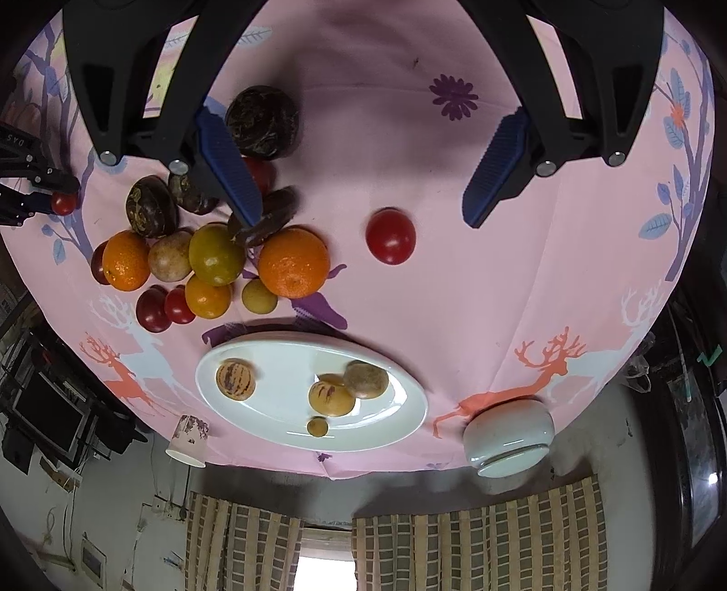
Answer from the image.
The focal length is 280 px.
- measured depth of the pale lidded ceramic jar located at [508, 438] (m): 0.29
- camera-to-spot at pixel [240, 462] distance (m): 0.53
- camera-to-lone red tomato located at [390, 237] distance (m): 0.15
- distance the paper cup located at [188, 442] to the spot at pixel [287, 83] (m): 0.47
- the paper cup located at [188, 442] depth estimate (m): 0.34
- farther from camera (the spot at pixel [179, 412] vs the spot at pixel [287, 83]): spot at pixel [179, 412]
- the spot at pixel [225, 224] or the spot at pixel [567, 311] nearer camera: spot at pixel [225, 224]
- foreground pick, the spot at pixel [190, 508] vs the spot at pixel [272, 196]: spot at pixel [272, 196]
